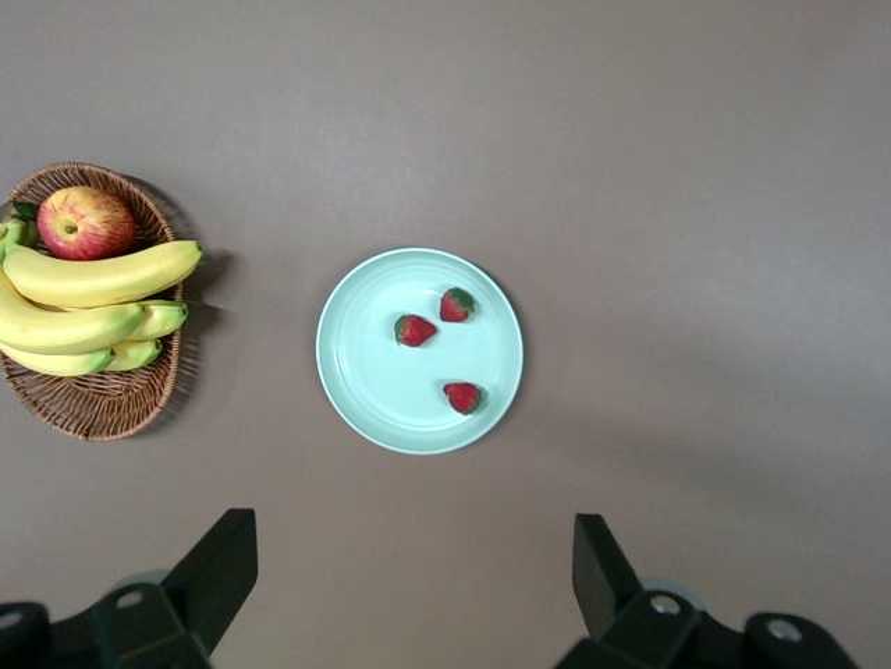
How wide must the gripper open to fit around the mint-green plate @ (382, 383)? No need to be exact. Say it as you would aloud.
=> Twenty centimetres
